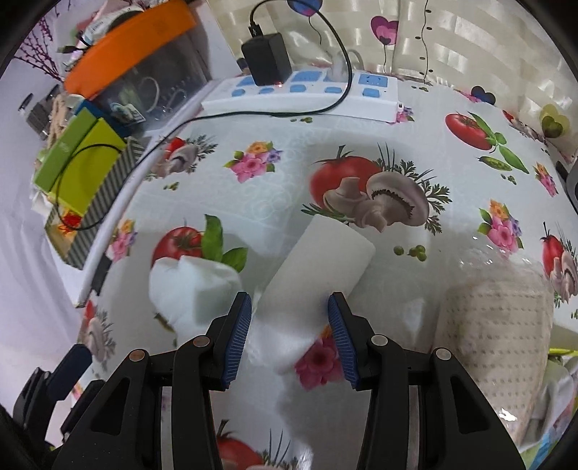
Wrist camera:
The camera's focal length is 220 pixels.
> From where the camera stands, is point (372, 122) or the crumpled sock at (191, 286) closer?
crumpled sock at (191, 286)
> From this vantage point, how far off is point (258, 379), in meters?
0.129
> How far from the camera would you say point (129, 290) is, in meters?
0.182
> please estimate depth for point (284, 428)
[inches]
4.3
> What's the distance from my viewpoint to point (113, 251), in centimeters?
21.2
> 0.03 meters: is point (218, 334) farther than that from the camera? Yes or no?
Yes.
